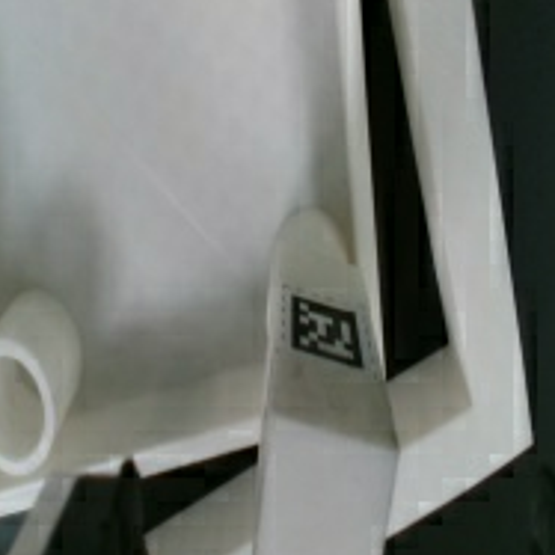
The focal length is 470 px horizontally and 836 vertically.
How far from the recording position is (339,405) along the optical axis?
115mm

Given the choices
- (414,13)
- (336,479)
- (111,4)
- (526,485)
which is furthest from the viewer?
(526,485)

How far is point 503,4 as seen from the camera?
17.1 cm

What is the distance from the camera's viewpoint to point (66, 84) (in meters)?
0.182

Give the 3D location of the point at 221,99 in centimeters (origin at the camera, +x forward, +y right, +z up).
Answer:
(18.1, -2.2, 3.9)

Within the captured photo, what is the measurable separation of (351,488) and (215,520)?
0.374 ft

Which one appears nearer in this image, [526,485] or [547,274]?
[547,274]

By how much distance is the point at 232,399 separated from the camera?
0.192 m

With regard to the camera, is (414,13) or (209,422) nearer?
(414,13)

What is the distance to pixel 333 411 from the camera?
0.113 metres

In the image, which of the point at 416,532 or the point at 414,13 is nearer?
the point at 414,13

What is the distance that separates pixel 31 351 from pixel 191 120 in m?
0.075

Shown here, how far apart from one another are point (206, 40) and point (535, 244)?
5.58 inches

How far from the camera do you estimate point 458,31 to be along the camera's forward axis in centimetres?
14.8

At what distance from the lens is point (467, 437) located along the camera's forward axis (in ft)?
0.588

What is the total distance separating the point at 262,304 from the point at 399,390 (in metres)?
0.062

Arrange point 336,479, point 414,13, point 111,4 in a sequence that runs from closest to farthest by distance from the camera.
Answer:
point 336,479, point 414,13, point 111,4

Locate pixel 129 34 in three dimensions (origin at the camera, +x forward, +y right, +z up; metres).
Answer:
(0.177, -0.055, 0.051)

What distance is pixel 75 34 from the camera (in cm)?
17.8

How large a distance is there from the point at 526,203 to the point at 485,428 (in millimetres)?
55

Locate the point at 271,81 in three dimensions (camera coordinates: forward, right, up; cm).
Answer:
(17.8, -0.2, 4.2)

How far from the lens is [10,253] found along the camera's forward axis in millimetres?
197

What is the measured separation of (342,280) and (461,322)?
0.048 meters
